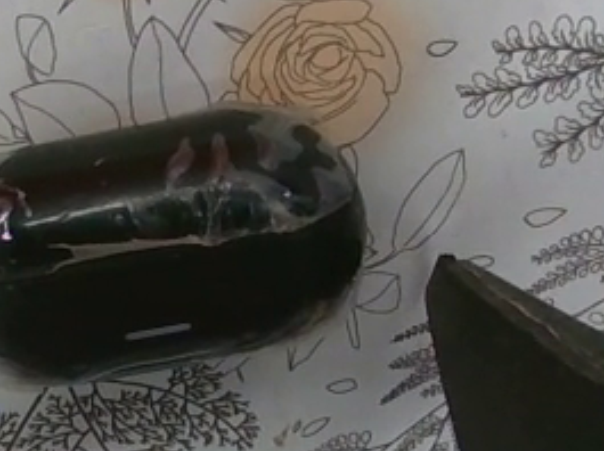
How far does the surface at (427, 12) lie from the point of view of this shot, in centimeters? Roughly 14.2 centimeters
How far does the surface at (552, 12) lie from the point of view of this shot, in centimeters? Roughly 14.5 centimeters
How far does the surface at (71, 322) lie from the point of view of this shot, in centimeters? Roughly 12.9 centimeters
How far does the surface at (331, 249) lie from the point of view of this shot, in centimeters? Roughly 13.2 centimeters
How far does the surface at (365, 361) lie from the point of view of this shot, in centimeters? Roughly 17.0 centimeters
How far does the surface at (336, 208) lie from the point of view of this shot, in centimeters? Roughly 12.9 centimeters
